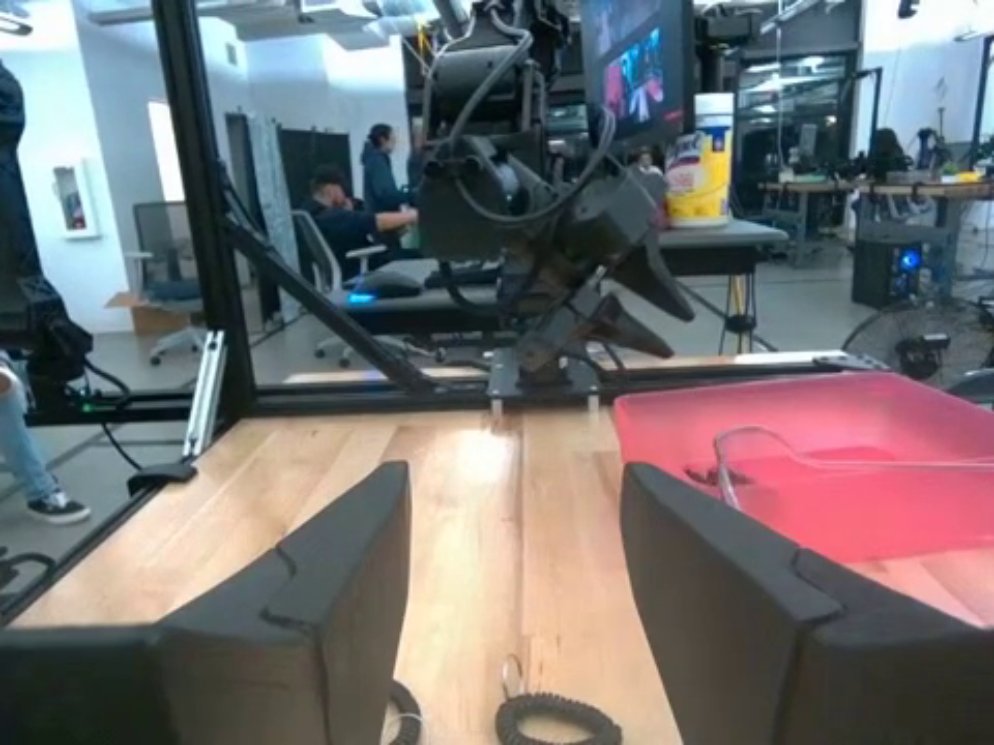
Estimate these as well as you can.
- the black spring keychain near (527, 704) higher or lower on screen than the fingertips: Lower.
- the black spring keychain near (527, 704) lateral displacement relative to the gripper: 0.023 m to the right.
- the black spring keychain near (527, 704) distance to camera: 0.332 m.
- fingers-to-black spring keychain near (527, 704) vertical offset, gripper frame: 0.214 m down.
